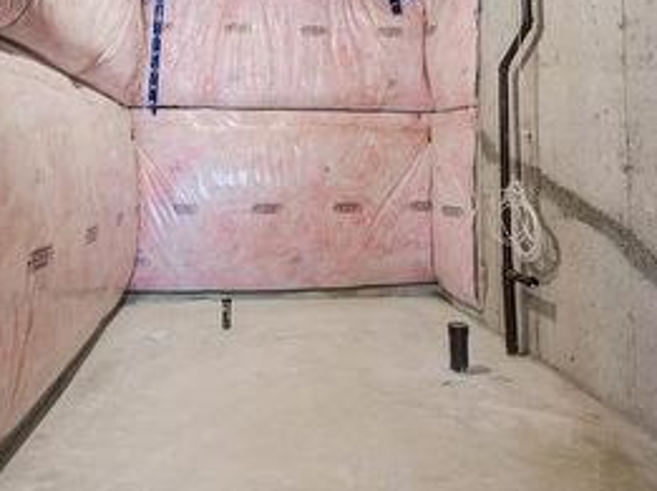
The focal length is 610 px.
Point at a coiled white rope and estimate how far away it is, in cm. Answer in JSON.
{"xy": [522, 222], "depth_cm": 307.2}
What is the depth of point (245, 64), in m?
4.338
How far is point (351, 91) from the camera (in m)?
4.421
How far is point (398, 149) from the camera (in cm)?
447.9
